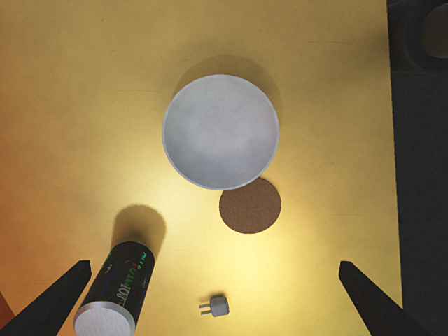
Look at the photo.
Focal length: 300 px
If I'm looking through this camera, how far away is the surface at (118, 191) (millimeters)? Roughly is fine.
About 395 mm.
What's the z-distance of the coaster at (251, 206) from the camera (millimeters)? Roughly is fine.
About 404 mm.
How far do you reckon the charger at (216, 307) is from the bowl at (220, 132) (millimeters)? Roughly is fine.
About 264 mm.
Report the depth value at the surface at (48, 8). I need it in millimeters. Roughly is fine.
About 323 mm.
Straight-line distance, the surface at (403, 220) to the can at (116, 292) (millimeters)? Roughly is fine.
About 1249 mm.
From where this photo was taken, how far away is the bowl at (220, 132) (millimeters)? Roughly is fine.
About 369 mm.
